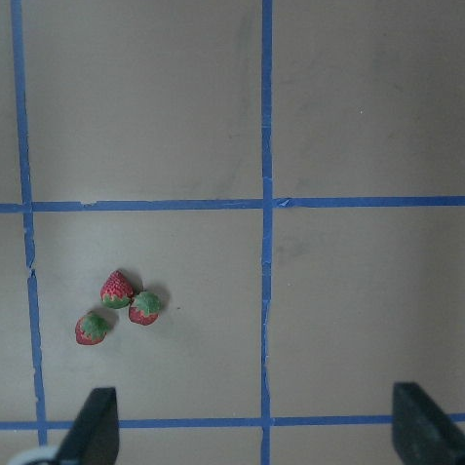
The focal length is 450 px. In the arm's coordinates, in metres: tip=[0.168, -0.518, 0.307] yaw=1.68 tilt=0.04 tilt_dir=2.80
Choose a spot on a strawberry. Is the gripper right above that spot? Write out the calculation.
Strawberry: pixel (117, 291)
Spot straight below the gripper: (228, 266)
Offset right in the image ≈ -0.111 m
Offset up in the image ≈ -0.018 m
Image right, in the arm's axes = (cos(yaw), sin(yaw)) = (cos(1.68), sin(1.68)) = (-0.109, 0.994)
Image up, in the arm's axes = (-sin(yaw), cos(yaw)) = (-0.994, -0.109)
Move = offset right × image right + offset up × image up = -0.111 × (-0.109, 0.994) + (-0.018) × (-0.994, -0.109) = (0.030, -0.108) m
Goal = tip + move = (0.168, -0.518) + (0.030, -0.108) = (0.198, -0.626) m
Length of the move = √(0.030² + (-0.108)²) = 0.112 m
Lined up (within 0.02 m)? 0.112 ≥ 0.02, so no
